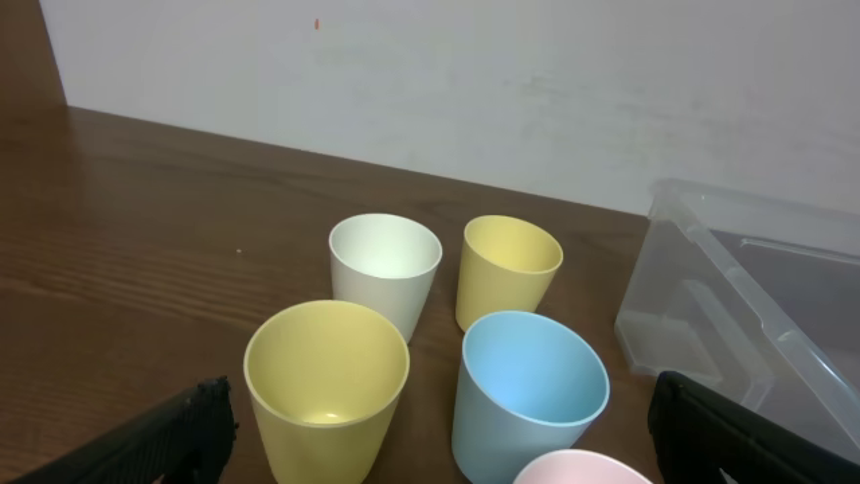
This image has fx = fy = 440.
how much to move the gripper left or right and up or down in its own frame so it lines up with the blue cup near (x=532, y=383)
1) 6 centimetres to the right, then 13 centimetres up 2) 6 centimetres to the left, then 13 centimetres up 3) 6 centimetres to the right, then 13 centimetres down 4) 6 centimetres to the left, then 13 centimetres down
3

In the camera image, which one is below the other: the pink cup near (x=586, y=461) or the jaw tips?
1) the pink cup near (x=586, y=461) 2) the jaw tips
1

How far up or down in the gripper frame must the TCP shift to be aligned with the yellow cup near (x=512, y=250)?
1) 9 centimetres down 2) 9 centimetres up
1

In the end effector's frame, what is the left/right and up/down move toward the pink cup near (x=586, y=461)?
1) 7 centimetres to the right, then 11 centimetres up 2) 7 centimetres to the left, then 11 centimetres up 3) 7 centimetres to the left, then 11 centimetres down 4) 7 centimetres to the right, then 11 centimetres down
4

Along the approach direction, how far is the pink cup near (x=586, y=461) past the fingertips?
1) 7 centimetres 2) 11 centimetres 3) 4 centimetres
1

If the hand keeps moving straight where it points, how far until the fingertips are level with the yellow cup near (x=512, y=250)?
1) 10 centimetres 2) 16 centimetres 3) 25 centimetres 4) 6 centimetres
3

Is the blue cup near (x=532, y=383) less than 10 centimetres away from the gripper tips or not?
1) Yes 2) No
2

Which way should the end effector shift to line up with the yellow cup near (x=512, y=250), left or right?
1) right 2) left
1

